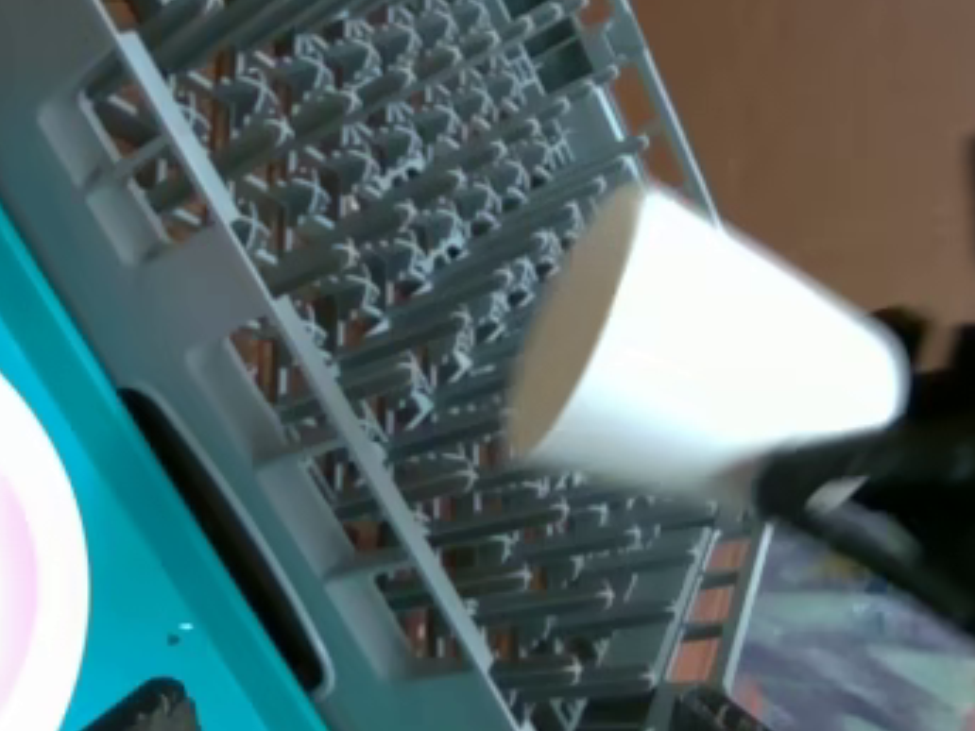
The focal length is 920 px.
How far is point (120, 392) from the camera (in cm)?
35.0
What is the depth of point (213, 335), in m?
0.32
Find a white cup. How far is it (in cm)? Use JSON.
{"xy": [701, 364], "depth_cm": 21.9}
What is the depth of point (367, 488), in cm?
34.1
